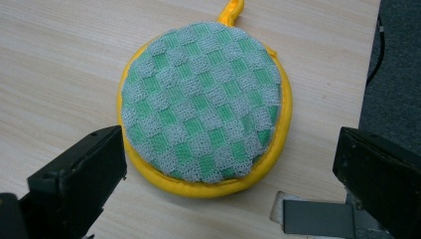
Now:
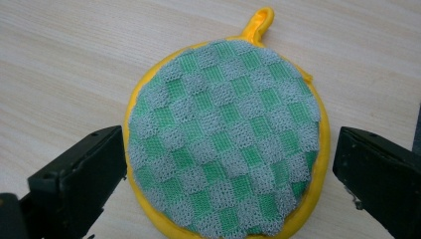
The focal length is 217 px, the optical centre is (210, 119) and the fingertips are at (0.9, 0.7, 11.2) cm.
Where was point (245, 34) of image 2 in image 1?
[220, 19]
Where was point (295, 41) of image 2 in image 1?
[264, 26]
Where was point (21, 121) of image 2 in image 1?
[23, 100]
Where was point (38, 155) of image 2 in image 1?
[39, 129]
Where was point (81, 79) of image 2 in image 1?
[78, 62]
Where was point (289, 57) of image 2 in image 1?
[259, 39]
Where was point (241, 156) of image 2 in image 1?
[216, 112]
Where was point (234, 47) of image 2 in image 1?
[210, 27]
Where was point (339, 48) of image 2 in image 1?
[300, 31]
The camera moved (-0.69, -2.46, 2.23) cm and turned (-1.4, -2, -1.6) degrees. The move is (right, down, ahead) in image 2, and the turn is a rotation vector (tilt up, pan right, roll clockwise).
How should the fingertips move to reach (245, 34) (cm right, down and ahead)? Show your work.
Same point in image 1: (220, 19)
Lens distortion: small
Corrected for the turn = (220, 19) rotated by (1.4, 2, 1.6) degrees = (231, 13)
Shift in y = 13 - 34 = -21 px
Pixels from centre = 13 - 119 = -106 px
Depth = (focal length * move down - pixels from centre * move ahead) / shift = (217 * (-2.46) - (-106) * 2.23) / (-21) = (-533.82 - (-236.38)) / (-21) = -297.44 / (-21) = 14.2 cm
Right of the camera = (x - centre x) * depth / focal length = (245 - 210) * 14.2 / 217 = 2.3 cm
Down from the camera = (y - centre y) * depth / focal length = (34 - 119) * 14.2 / 217 = -5.6 cm
Offset = (right, down, depth) - fingertips = (2.3, -5.6, 14.2) - (0.9, 0.7, 11.2) = (1.4, -6.3, 3.0) cm
Between the fingers? no
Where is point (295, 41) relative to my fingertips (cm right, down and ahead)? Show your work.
Same point in image 1: (264, 26)
Lens distortion: small
Corrected for the turn = (264, 26) rotated by (1.4, 2, 1.6) degrees = (275, 20)
Shift in y = 20 - 41 = -21 px
Pixels from centre = 20 - 119 = -99 px
Depth = (focal length * move down - pixels from centre * move ahead) / shift = (217 * (-2.46) - (-99) * 2.23) / (-21) = (-533.82 - (-220.77)) / (-21) = -313.05 / (-21) = 14.9 cm
Right of the camera = (x - centre x) * depth / focal length = (295 - 210) * 14.9 / 217 = 5.8 cm
Down from the camera = (y - centre y) * depth / focal length = (41 - 119) * 14.9 / 217 = -5.4 cm
Offset = (right, down, depth) - fingertips = (5.8, -5.4, 14.9) - (0.9, 0.7, 11.2) = (4.9, -6.1, 3.7) cm
Between the fingers? no
